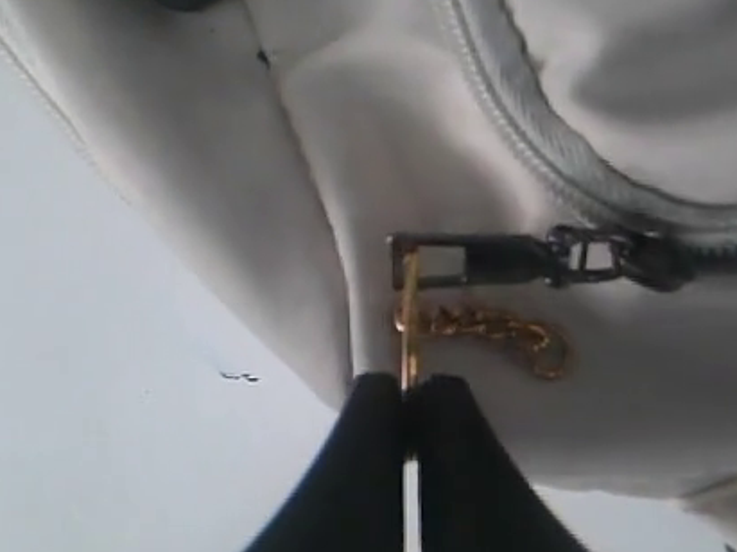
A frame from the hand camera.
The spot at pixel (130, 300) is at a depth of 331 mm.
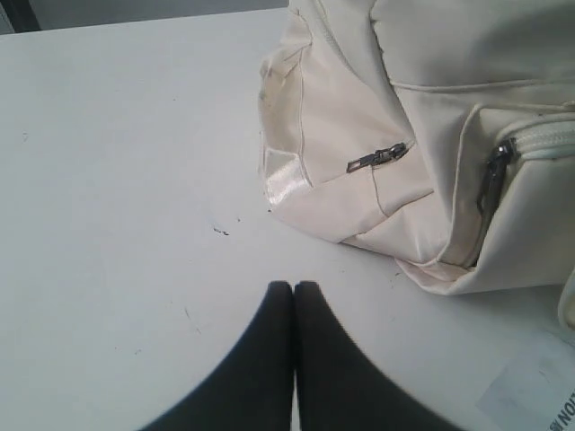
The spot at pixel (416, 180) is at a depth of 244 mm.
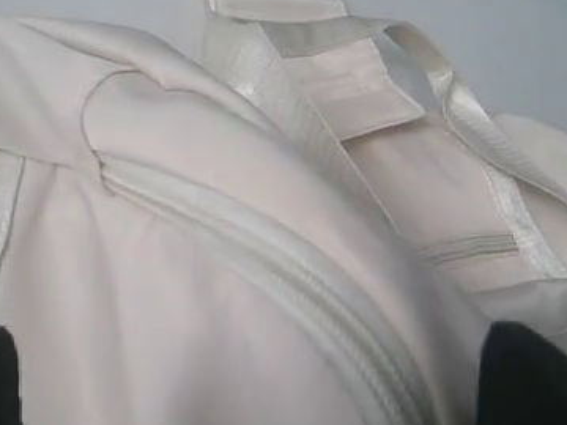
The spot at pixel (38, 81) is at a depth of 237 mm.
